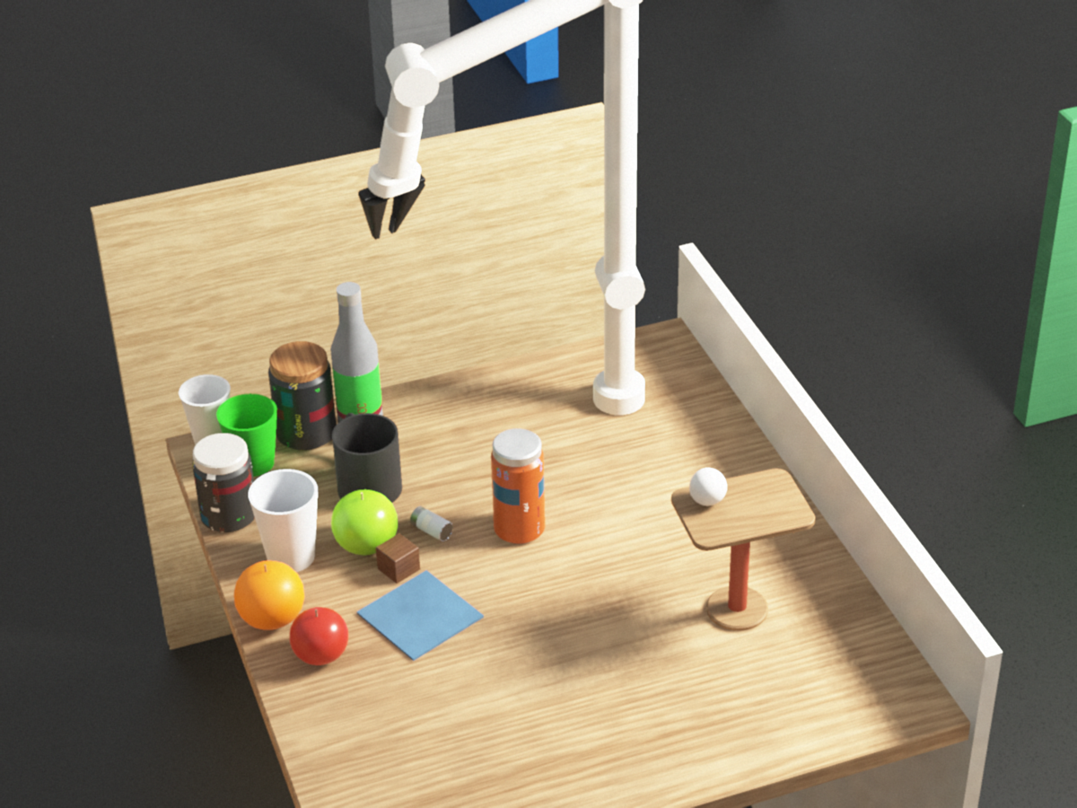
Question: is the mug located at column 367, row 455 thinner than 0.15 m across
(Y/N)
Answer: Y

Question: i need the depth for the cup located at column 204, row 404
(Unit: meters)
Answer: 2.83 m

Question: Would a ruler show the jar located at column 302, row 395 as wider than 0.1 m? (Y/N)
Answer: N

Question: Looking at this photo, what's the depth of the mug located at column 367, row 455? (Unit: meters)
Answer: 2.66 m

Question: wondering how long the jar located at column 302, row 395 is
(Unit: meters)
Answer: 0.14 m

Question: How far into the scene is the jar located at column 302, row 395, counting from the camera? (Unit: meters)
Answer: 2.75 m

